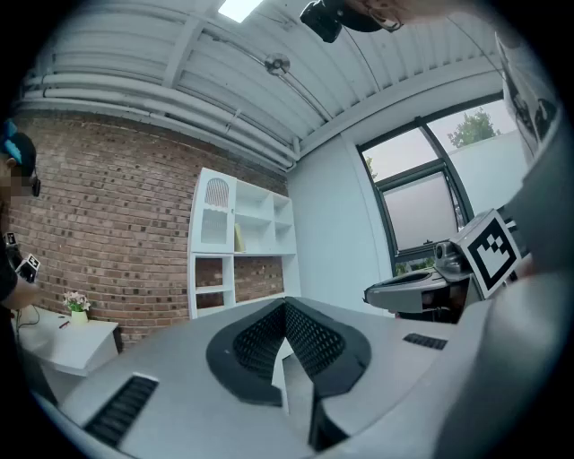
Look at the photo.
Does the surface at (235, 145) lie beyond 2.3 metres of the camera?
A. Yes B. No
B
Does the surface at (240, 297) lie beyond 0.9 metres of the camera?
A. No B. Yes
B
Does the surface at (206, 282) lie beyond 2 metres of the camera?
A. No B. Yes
A
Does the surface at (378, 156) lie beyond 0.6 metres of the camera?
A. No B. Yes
B
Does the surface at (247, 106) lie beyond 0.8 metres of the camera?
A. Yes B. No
A
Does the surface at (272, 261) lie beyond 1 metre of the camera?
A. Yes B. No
A
